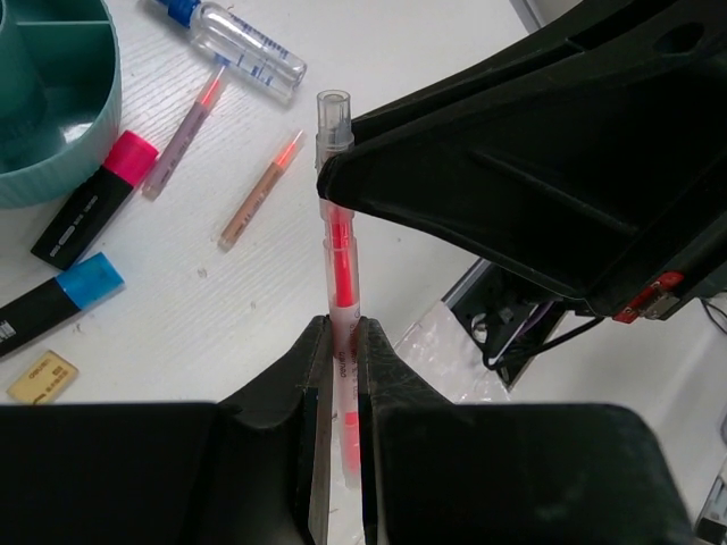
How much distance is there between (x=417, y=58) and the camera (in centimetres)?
44.4

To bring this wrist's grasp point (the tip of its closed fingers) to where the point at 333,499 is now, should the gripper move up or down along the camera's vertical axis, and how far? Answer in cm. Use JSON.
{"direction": "down", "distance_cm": 16.7}

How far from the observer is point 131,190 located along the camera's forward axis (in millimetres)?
310

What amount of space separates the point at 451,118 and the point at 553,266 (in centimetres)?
5.3

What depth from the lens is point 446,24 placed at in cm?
46.6

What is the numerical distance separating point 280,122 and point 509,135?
0.307 metres

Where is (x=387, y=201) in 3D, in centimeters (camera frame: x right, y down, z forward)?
(0.5, -1.9, 11.2)

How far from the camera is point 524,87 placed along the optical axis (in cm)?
9.6

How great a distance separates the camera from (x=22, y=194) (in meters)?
0.242

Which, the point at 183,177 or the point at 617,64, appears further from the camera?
the point at 183,177

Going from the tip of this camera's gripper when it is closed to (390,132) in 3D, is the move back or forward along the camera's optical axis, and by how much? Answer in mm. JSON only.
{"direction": "back", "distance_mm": 46}

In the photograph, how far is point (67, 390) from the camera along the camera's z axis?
293 mm

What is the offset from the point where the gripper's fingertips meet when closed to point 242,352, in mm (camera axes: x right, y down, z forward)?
(-91, 41, 196)

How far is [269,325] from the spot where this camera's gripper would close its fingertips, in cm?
22.1

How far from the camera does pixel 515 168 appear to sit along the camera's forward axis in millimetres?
107

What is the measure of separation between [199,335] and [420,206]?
0.266m

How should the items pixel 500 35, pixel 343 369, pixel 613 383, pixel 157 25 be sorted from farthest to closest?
pixel 613 383
pixel 500 35
pixel 157 25
pixel 343 369

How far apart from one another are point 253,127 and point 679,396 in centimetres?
63.8

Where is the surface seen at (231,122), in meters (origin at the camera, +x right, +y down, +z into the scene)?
(-0.109, -0.126, 0.355)

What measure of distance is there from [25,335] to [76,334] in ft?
0.094

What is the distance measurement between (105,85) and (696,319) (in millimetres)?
755

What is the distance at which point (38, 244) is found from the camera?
28.3cm

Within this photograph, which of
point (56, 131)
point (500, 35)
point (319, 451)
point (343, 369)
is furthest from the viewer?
point (500, 35)

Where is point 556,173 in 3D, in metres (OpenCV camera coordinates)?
(0.047, -0.026, 0.110)

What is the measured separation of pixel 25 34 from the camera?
22.3 centimetres

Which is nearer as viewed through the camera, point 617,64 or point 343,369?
point 617,64

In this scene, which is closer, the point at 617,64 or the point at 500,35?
the point at 617,64
